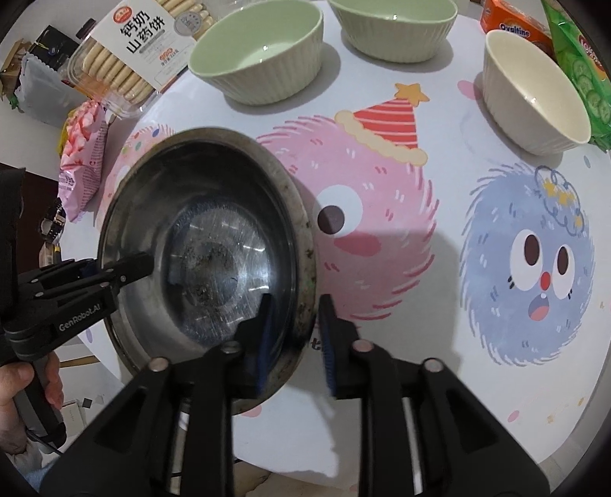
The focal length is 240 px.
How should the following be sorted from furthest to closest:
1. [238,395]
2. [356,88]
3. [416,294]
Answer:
[356,88]
[416,294]
[238,395]

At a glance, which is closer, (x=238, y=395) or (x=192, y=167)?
(x=238, y=395)

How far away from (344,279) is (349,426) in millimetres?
117

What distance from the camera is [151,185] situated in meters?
0.151

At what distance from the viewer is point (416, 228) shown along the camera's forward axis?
147mm

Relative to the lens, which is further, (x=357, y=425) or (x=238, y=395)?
(x=357, y=425)

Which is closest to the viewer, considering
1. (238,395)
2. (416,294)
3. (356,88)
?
(238,395)

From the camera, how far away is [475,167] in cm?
13.7

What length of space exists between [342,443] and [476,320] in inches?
5.44

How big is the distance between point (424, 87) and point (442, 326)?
0.190m

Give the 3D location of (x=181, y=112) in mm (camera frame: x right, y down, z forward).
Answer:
(-141, -155, 211)

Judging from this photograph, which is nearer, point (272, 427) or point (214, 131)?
point (214, 131)

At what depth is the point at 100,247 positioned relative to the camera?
5.68 inches

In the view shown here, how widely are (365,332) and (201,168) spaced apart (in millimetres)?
157

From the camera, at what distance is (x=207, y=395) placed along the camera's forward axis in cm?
5.3

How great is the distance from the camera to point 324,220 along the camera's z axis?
162mm

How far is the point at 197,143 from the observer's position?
5.03 inches

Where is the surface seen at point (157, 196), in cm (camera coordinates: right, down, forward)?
(-11.7, -4.1, 15.8)

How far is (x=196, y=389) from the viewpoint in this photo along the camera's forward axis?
0.177ft

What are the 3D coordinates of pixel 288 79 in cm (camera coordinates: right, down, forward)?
(-1.2, -12.8, 14.8)

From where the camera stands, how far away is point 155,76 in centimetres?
20.0

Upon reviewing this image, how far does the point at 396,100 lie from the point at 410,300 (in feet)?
0.508

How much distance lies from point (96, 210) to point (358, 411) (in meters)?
0.392
